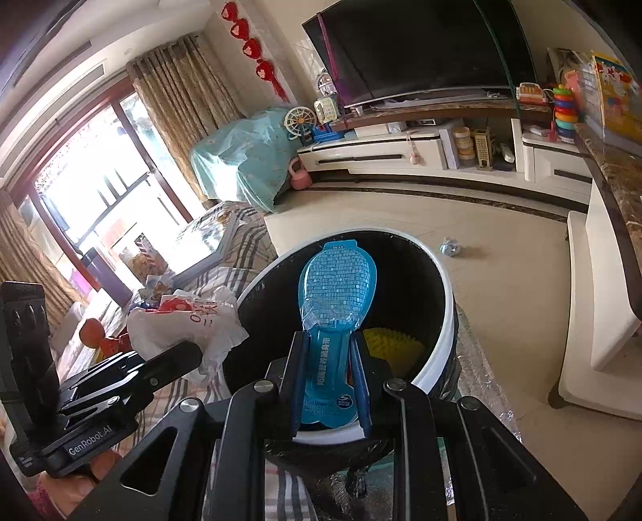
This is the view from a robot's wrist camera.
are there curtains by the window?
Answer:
Yes, patterned curtains hang on both sides of the window.
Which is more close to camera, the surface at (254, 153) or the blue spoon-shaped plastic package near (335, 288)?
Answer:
Looks like the blue spoon-shaped plastic package near (335, 288).
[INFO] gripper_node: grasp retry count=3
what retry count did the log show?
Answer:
3 retries
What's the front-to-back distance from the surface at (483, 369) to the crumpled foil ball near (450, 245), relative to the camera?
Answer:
Just about 18.7 inches.
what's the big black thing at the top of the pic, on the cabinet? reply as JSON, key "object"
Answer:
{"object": "television"}
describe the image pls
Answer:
A black gripper holds a blue item over a bin with a black liner, in a living room with a cabinet along the back wall and a bright window on the left.
